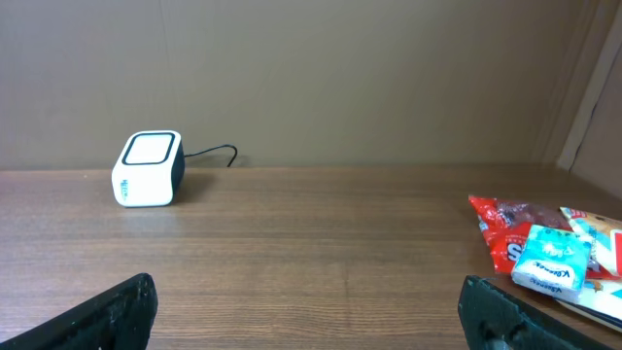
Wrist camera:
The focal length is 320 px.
Operator: So how far away from us is the surface at (215, 249) in this picture? (in centimetres)
Robot: 40
Operator: From the viewpoint of this shot, is the surface at (281, 19) under 70 centimetres away?
Robot: Yes
Operator: Which object, the surface at (264, 116) or the surface at (66, 260), has more distance to the camera?
Robot: surface at (264, 116)
Operator: What is the distance between the camera and the surface at (392, 102)? (in centimetres)
Robot: 61
Operator: How far is the surface at (201, 22) from where the picture was taken? (in centimetres)
Robot: 54
Operator: Between the surface at (264, 116) and the surface at (201, 22), what's the distance? (in centimetres)
Robot: 19
Operator: If I'm looking through this camera, how far away is the surface at (381, 94)? (in centimetres)
Robot: 60
